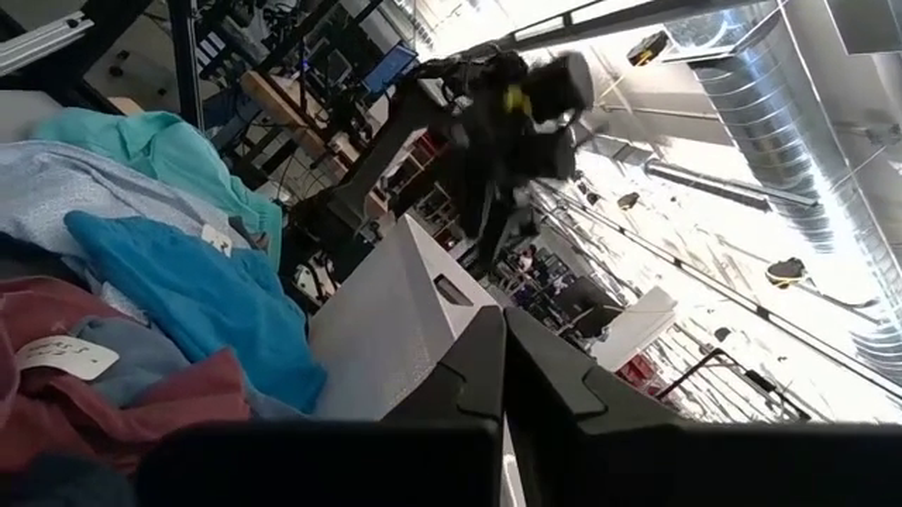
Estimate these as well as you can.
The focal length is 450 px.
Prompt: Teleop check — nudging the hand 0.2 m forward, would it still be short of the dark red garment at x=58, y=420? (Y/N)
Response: N

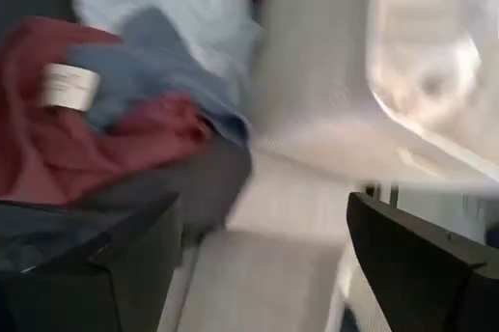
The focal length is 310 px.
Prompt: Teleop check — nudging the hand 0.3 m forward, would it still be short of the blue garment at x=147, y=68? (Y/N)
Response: N

